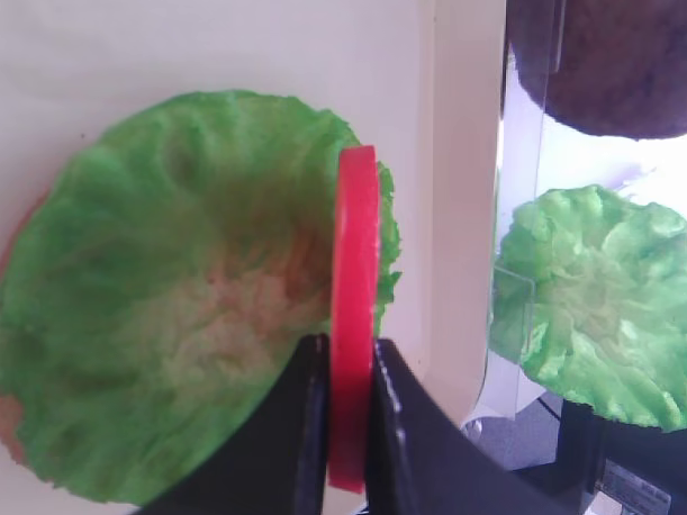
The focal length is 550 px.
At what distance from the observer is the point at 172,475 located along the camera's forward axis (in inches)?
6.29

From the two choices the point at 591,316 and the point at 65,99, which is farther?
the point at 591,316

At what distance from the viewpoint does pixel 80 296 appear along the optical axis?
126 millimetres

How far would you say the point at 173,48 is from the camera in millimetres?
139

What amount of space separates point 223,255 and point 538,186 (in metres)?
0.186

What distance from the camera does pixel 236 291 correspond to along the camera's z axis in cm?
15.2

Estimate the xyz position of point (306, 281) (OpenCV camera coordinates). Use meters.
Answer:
(-0.011, 0.007, 0.167)

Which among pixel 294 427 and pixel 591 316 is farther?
pixel 591 316

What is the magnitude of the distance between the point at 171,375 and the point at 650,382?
213 mm

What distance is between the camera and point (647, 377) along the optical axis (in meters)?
0.253

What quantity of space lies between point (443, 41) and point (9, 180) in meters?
0.143

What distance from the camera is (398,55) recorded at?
18.5 centimetres

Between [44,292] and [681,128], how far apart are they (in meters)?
0.191

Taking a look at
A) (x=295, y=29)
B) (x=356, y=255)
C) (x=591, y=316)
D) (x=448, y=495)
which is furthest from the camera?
(x=591, y=316)

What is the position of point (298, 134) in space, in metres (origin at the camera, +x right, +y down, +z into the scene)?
(-0.012, -0.033, 0.147)

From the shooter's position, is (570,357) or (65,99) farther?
(570,357)

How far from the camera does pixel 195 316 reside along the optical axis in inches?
5.78

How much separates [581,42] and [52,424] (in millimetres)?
197

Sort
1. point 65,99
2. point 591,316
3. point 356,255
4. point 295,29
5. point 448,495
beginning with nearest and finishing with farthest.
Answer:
point 448,495 → point 356,255 → point 65,99 → point 295,29 → point 591,316

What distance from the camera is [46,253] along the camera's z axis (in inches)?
4.65

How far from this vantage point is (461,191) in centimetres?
21.6

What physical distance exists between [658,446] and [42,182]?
0.435 meters

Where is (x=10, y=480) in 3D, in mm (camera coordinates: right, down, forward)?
(-90, 60, 153)
